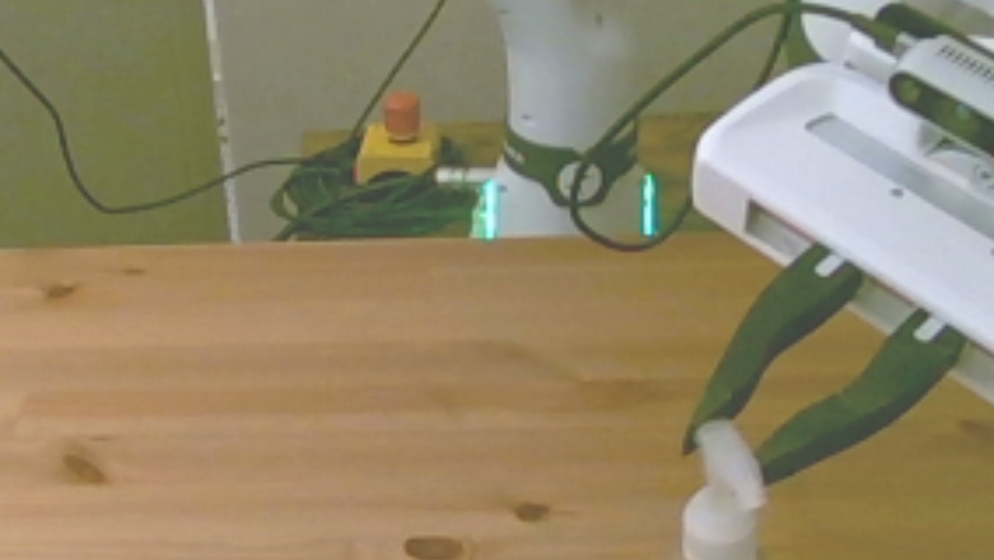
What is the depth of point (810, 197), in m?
0.539
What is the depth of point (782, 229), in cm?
56.1
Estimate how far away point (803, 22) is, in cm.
66.8
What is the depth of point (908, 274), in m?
0.512
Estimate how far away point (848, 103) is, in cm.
56.3
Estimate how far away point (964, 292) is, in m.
0.503
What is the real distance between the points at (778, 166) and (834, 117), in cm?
3.9
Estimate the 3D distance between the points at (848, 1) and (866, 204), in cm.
13.9
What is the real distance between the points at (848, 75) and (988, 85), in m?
0.055
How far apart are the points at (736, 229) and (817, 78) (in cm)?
7.0
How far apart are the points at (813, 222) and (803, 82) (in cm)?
7.1
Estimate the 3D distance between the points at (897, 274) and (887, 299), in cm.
2.5
